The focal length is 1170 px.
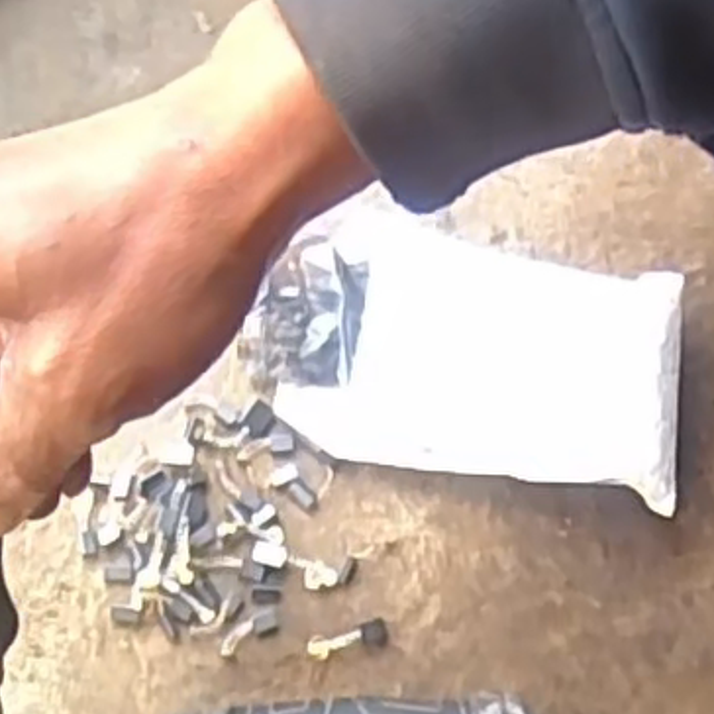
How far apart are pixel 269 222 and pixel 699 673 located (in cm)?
41.8

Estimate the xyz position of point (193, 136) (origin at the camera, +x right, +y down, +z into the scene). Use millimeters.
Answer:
(-40, -53, 278)

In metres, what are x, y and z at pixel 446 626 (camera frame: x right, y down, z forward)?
(0.044, 0.136, 0.600)

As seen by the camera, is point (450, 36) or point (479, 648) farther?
point (479, 648)

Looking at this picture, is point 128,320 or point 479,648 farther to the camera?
point 479,648

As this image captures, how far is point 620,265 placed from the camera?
66.9 centimetres

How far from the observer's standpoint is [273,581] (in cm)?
59.3

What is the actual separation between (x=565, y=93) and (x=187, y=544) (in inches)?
14.45

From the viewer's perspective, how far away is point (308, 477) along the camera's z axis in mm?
612

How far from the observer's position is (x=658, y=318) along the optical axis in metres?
0.617

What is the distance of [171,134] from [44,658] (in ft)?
1.243

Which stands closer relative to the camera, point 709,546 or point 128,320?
point 128,320

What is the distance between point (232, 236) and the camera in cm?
28.1

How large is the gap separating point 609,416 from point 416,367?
100 mm

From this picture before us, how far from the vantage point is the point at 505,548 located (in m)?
0.616

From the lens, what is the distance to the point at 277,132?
27.7 cm

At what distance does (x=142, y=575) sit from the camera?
1.926 feet

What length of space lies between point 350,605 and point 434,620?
0.043m

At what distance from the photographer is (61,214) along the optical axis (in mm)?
268

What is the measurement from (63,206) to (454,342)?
0.358m

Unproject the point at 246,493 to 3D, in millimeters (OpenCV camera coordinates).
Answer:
(-58, 70, 604)
